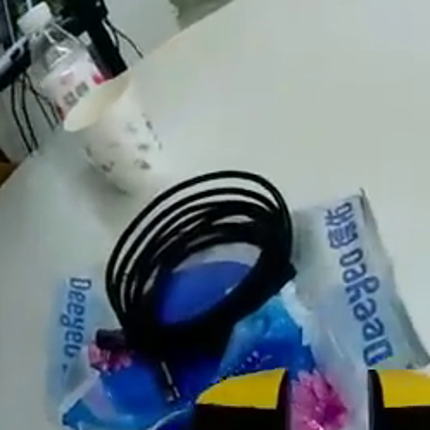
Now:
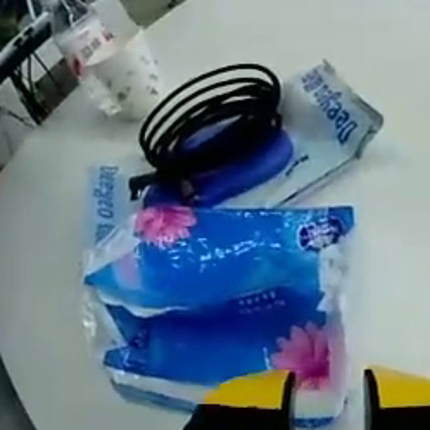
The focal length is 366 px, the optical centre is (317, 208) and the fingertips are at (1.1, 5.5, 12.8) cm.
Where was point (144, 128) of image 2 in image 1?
[114, 257]
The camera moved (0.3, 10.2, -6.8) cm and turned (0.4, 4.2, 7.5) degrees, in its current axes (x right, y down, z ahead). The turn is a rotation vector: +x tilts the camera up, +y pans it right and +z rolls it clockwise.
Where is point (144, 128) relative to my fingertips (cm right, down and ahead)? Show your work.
Same point in image 1: (114, 257)
Lens distortion: too large to triangulate
Depth by eye ≈ 23.7 cm
Right of the camera ≈ -12.4 cm
Down from the camera ≈ -5.7 cm
Offset = (right, down, depth) - fingertips = (-12.4, -5.7, 23.7) - (1.1, 5.5, 12.8) = (-13.5, -11.2, 10.9) cm
Between the fingers? no
